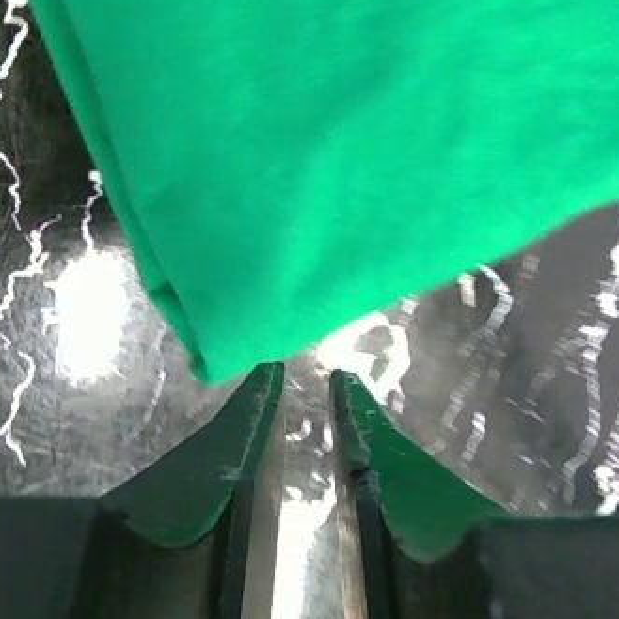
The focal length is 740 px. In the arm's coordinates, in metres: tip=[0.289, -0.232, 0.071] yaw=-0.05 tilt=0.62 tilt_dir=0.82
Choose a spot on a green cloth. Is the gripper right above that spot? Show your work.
Green cloth: at (358, 63)
Spot straight below the gripper: (246, 320)
Error right in the picture ≈ 0.030 m
Error up in the picture ≈ 0.059 m
Picture right, in the arm's axes = (cos(yaw), sin(yaw)) = (cos(-0.05), sin(-0.05)) = (0.999, -0.050)
Picture up, in the arm's axes = (-sin(yaw), cos(yaw)) = (0.050, 0.999)
Move = error right × picture right + error up × picture up = 0.030 × (0.999, -0.050) + 0.059 × (0.050, 0.999) = (0.033, 0.057) m
New position = tip + move = (0.289, -0.232) + (0.033, 0.057) = (0.322, -0.175) m
Distance to move = √(0.033² + 0.057²) = 0.066 m
Lined up (within 0.02 m)? 0.066 ≥ 0.02, so no
